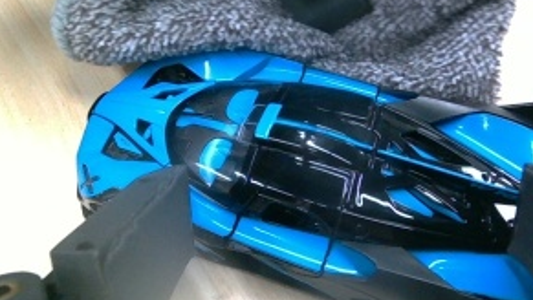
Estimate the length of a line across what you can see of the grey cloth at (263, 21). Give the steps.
True span ≈ 14.5 cm
Opposite edges: (54, 21), (508, 21)
Span in pixels = 508 − 54 = 454 px
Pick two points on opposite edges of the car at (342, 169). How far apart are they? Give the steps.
True span ≈ 6.2 cm
Opposite edges: (322, 292), (357, 81)
Span in pixels = √((357 − 322)² + (292 − 81)²) = 214 px
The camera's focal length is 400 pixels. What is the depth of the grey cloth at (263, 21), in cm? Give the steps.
Distance = focal length × true span ÷ span in pixels = 400 × 14.5 ÷ 454 = 12.8 cm
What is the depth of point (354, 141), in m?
0.10
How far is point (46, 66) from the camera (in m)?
0.16
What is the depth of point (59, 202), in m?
0.13
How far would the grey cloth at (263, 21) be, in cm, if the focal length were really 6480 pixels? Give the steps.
Distance = focal length × true span ÷ span in pixels = 6480 × 14.5 ÷ 454 = 207.0 cm
